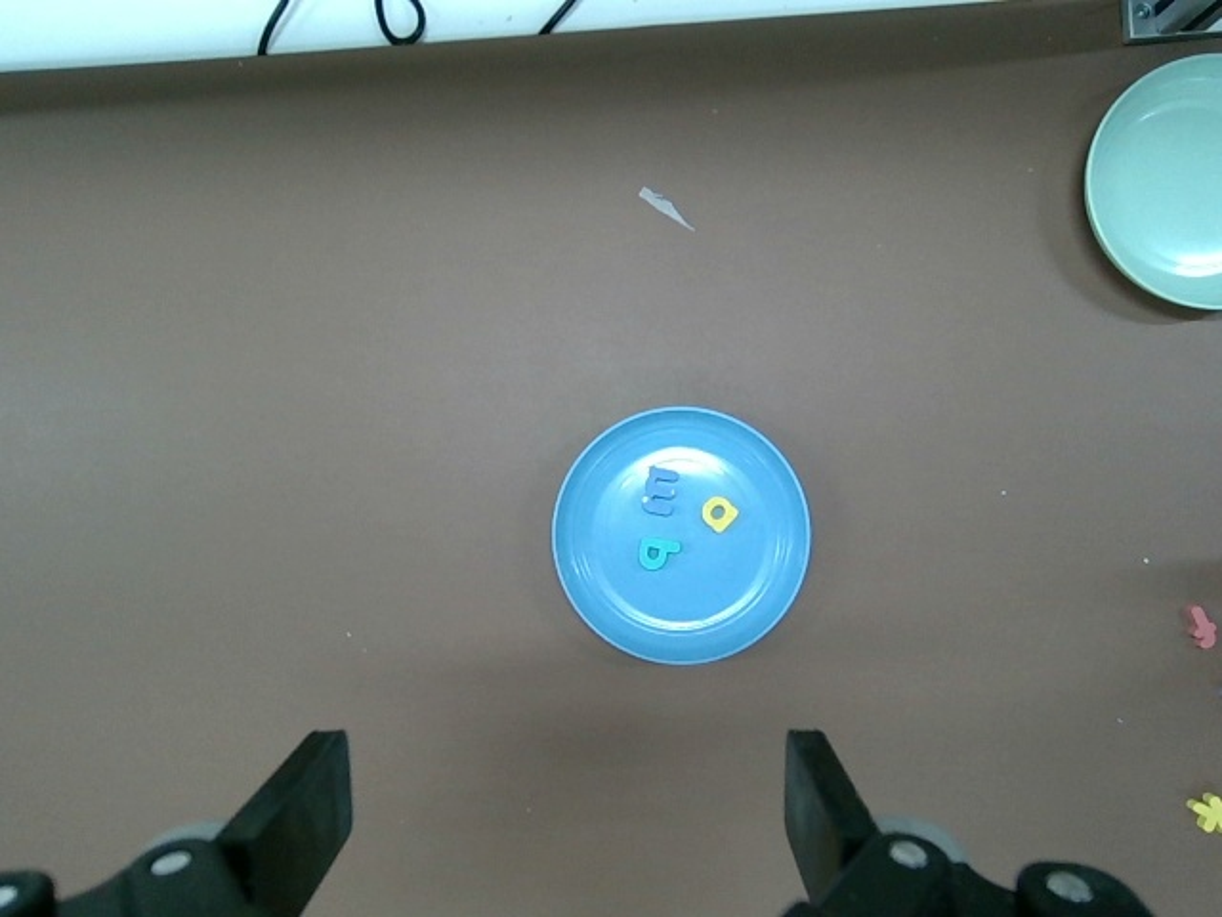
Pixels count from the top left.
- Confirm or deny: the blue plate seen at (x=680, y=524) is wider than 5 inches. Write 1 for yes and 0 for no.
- 1
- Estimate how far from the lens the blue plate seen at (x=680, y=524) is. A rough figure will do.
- 23 inches
